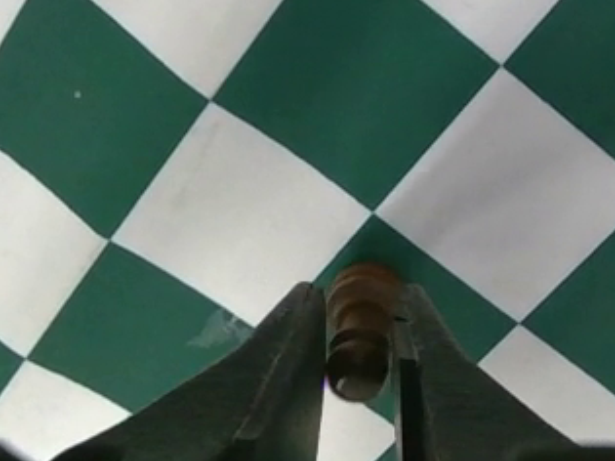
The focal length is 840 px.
[request] What distance separates the spot at pixel (426, 235) from the camera?
[reply] 0.161 meters
[request] How far does the spot at pixel (161, 249) lie from the point of view of this shot?
[reply] 0.172 meters
[request] Give me the range from the camera to the spot at pixel (604, 145).
[reply] 0.147 meters
[request] Say which is more distant from the camera: the spot at pixel (422, 366) or the spot at pixel (533, 299).
[reply] the spot at pixel (533, 299)
[request] Need depth of the spot at pixel (139, 252) from the camera.
[reply] 0.173 meters
